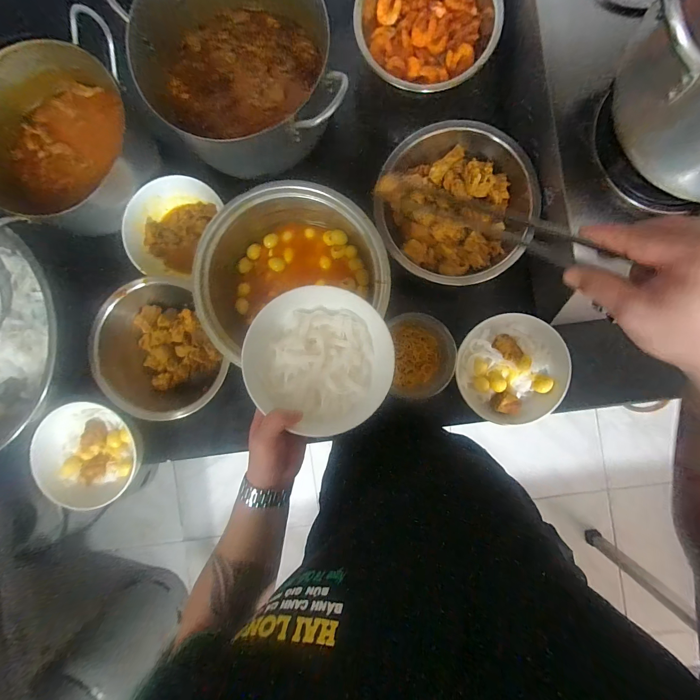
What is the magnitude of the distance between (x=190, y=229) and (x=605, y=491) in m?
1.71

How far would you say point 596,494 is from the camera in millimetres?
1294

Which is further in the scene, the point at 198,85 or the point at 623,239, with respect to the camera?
the point at 198,85

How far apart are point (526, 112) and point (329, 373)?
0.48 m

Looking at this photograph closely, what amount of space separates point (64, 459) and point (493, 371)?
72.1cm

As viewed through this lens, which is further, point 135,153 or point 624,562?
point 624,562

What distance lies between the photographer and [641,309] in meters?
0.22

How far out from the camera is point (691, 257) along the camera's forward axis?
0.20 metres

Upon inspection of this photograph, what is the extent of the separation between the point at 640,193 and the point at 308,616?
590mm

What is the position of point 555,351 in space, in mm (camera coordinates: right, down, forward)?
(318, 2, 480)

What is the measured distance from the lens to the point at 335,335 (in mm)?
392

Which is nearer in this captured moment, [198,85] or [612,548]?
[198,85]

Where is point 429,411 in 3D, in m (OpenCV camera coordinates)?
(0.134, 0.103, 0.520)

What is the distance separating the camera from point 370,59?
486 mm

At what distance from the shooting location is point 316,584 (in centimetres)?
22.0

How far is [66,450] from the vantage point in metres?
0.52

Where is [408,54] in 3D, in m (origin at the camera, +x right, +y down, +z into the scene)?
(0.095, -0.479, 0.505)

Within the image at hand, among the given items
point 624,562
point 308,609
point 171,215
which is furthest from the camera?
point 624,562

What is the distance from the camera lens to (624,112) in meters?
0.35

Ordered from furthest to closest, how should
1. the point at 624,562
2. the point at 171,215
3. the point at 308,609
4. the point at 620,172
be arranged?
the point at 624,562
the point at 171,215
the point at 620,172
the point at 308,609

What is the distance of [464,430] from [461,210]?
1098 mm

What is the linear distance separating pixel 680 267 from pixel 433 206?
356 millimetres

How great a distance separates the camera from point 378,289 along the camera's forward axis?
43.6 centimetres
